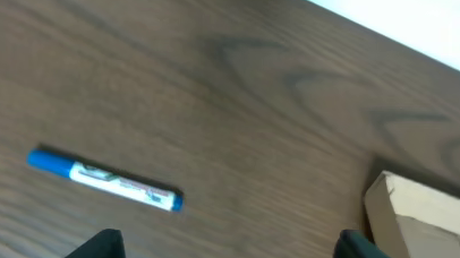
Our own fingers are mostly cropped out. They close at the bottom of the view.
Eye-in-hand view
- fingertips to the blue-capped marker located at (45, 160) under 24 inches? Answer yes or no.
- Yes
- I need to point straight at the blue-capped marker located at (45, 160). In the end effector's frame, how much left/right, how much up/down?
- Left 6.2 inches / down 3.9 inches
